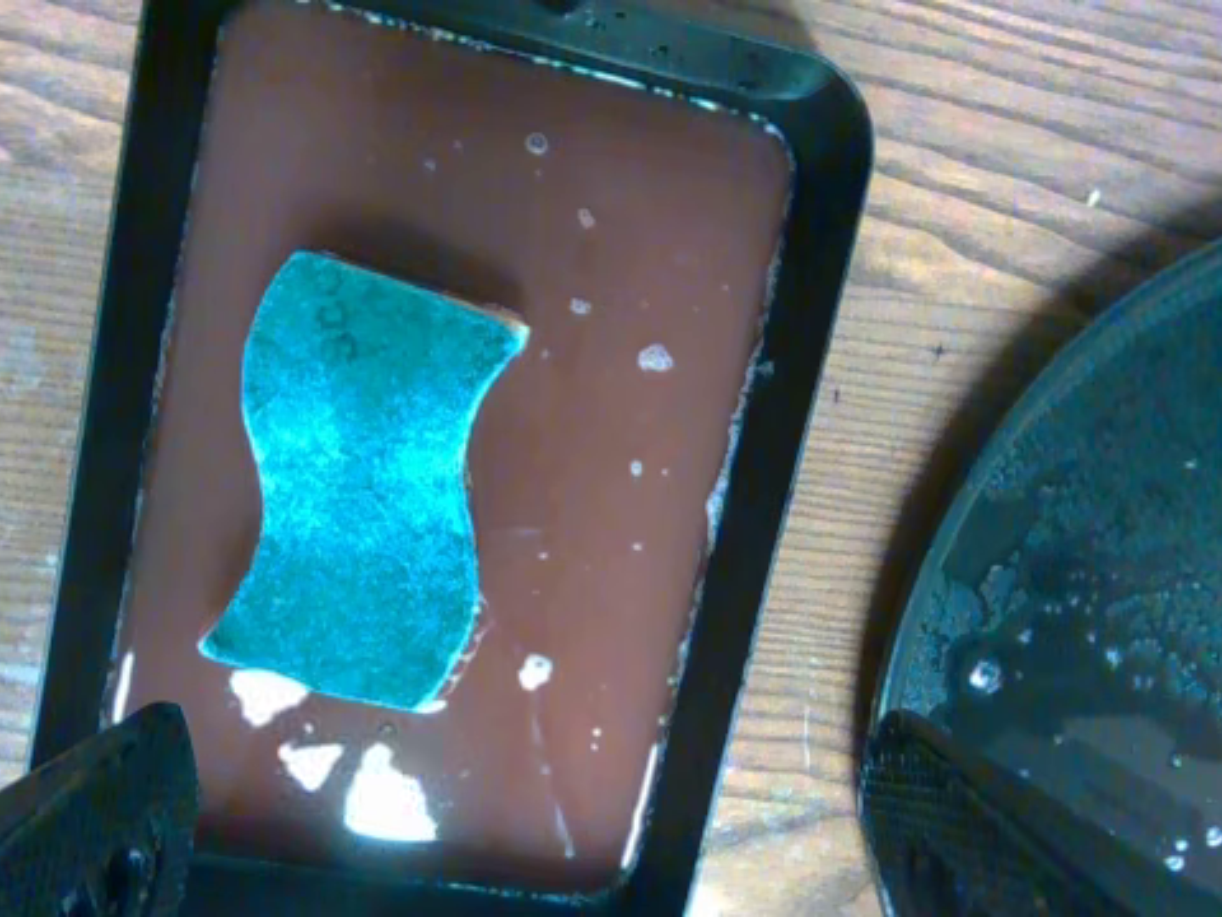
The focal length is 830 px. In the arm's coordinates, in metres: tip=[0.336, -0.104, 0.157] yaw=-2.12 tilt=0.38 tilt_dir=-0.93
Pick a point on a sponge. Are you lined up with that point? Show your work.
Sponge: at (375, 360)
Going straight down, the gripper lands at: (455, 532)
Offset right in the picture ~ -0.021 m
Offset up in the picture ~ 0.046 m
Picture right, in the arm's axes = (cos(yaw), sin(yaw)) = (cos(-2.12), sin(-2.12)) = (-0.522, -0.853)
Picture up, in the arm's axes = (-sin(yaw), cos(yaw)) = (0.853, -0.522)
Move = offset right * picture right + offset up * picture up = -0.021 * (-0.522, -0.853) + 0.046 * (0.853, -0.522) = (0.050, -0.006) m
Goal = tip + move = (0.336, -0.104) + (0.050, -0.006) = (0.386, -0.110) m
Distance to move = sqrt(0.050**2 + (-0.006)**2) = 0.050 m
Lined up (within 0.02 m)? 0.050 >= 0.02, so no
